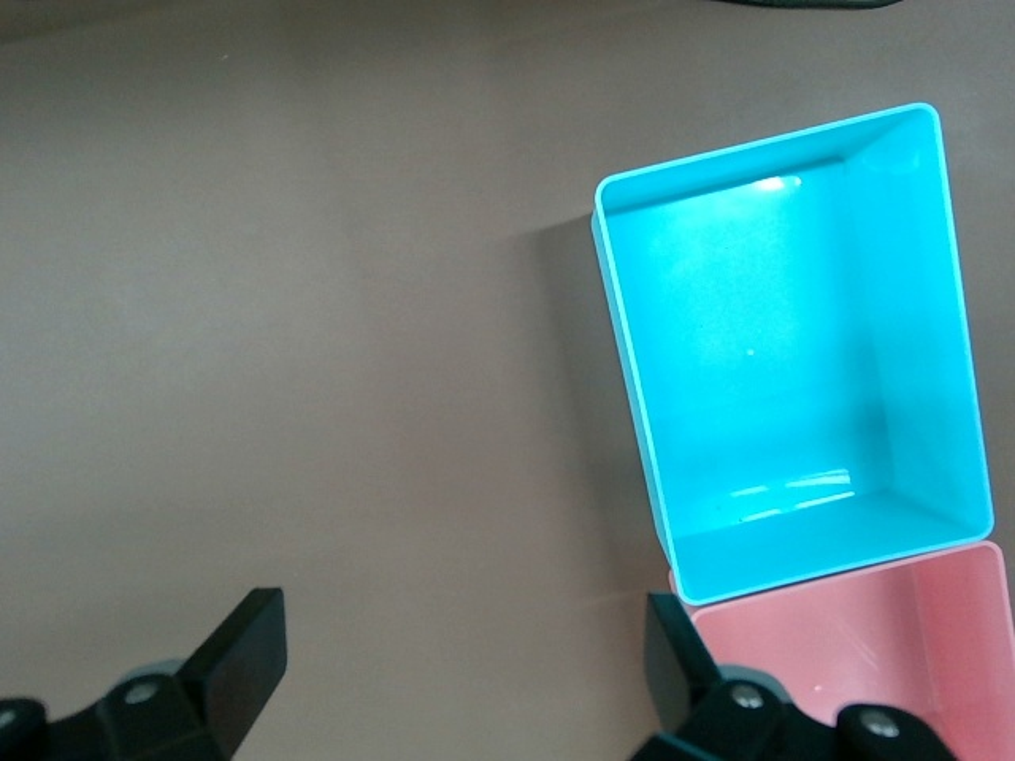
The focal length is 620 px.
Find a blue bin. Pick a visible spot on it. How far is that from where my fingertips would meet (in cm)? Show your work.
Where the fingertips would meet: pixel (470, 606), depth ≈ 16.4 cm
Blue bin: pixel (781, 270), depth ≈ 52.8 cm
Ahead = object depth − fingertip depth = 52.8 − 16.4 = 36.4 cm
Right of the fingertips ≈ 24.4 cm
Down from the fingertips ≈ -15.7 cm
Total distance = √(ahead² + right² + down²) = √(36.4² + 24.4² + (-15.7)²) = 46.5 cm
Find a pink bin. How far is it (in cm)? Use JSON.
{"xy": [914, 634], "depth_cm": 56.8}
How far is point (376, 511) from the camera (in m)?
0.552
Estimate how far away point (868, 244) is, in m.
0.512
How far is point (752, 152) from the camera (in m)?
0.438
